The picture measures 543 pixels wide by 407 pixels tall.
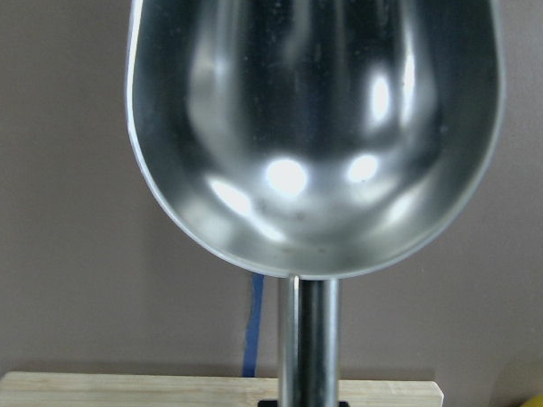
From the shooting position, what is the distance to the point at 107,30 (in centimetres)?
25.5

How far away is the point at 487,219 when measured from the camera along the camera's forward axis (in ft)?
0.994

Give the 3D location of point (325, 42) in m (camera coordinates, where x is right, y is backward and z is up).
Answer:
(0.018, -0.137, 0.054)

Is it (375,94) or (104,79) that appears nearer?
(375,94)

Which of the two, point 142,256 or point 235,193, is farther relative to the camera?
point 142,256

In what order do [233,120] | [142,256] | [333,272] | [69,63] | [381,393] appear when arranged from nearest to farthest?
[333,272] < [233,120] < [69,63] < [142,256] < [381,393]

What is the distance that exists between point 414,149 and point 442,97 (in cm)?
2.0

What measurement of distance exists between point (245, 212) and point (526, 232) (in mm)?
266

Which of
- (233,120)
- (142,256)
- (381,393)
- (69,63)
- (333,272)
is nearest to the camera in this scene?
(333,272)

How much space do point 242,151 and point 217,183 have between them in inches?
0.54

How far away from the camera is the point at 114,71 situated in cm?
26.1

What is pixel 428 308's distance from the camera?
31.7 centimetres

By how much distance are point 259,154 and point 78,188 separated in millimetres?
189

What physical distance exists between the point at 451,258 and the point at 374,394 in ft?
0.391

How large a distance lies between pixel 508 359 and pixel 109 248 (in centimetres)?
32.3

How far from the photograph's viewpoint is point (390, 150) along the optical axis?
13.8cm

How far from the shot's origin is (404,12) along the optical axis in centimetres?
13.5

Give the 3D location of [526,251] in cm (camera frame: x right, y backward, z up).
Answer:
(19.2, -31.2, -3.6)

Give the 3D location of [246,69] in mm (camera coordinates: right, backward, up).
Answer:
(-8, -137, 45)

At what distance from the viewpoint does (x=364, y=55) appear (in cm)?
13.8

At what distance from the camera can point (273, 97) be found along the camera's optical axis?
138 mm

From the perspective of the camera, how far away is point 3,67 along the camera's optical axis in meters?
0.256
